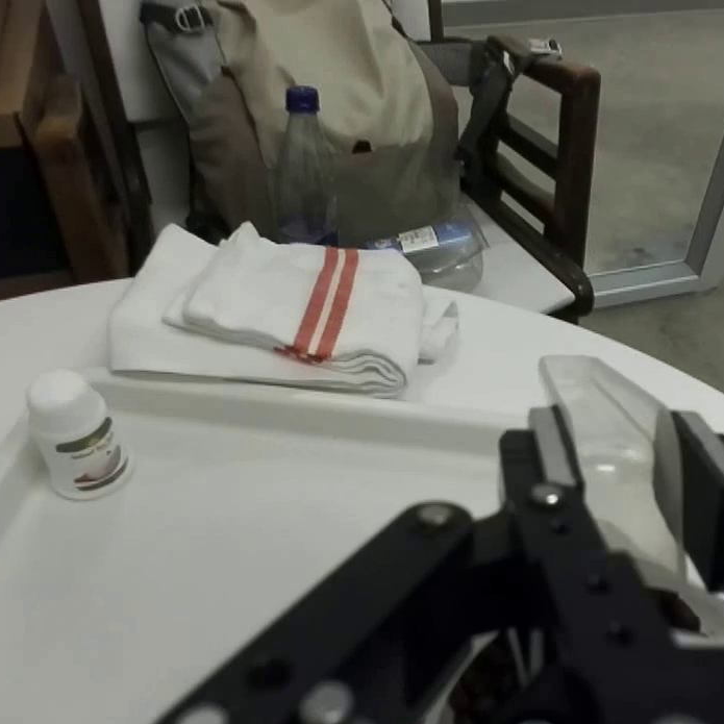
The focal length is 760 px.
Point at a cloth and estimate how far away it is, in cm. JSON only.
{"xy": [155, 347], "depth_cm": 47.5}
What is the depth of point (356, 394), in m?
0.48
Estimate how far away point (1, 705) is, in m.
0.36
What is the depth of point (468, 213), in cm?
100.6
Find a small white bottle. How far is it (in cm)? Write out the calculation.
Position in the image: (85, 454)
Opposite edges: (43, 374), (103, 495)
Span in pixels = √((103 - 43)² + (495 - 374)²) = 135 px
True span ≈ 7.8 cm
Distance = focal length · true span / span in pixels = 760 · 7.8 / 135 = 43.9 cm
